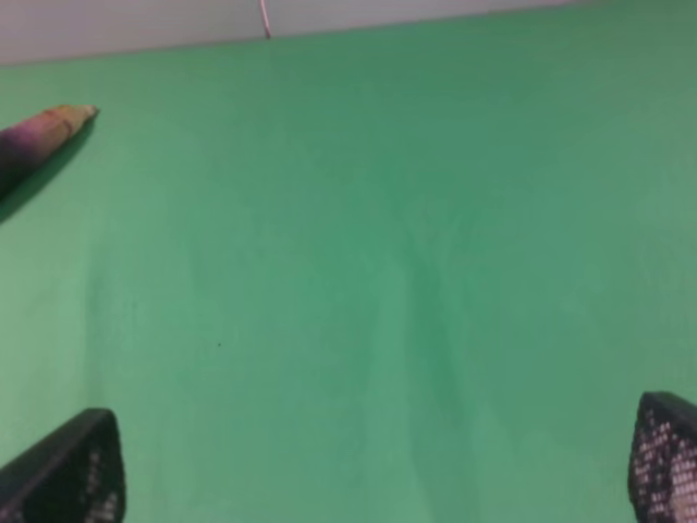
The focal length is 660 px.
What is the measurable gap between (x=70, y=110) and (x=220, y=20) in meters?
0.164

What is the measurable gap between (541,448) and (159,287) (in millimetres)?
268

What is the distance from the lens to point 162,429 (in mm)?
391

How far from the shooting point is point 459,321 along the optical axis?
0.421 meters

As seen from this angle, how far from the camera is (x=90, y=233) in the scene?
0.497 metres

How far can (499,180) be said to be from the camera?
0.500 meters

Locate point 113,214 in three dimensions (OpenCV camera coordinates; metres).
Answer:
(-0.181, -0.037, 0.509)

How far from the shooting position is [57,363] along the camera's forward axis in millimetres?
426

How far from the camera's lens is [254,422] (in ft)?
1.276

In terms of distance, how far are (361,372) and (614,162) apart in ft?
0.848

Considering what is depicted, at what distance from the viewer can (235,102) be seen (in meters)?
0.586

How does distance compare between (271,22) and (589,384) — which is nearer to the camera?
(589,384)

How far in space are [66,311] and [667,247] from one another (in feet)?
1.331

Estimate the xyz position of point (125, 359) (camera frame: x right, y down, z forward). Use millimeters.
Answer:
(-143, 61, 424)

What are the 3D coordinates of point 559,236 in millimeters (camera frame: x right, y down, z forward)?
(144, -18, 461)

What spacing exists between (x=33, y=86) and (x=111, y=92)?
7.9 cm

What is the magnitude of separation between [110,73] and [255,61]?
137mm

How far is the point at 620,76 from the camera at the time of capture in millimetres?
569

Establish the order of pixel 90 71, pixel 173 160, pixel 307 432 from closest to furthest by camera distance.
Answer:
pixel 307 432 → pixel 173 160 → pixel 90 71

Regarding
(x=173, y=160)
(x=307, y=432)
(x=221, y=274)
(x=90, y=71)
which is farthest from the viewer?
(x=90, y=71)

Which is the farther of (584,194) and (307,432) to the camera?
(584,194)

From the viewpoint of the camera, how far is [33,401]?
41.0cm

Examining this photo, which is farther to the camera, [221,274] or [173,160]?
[173,160]
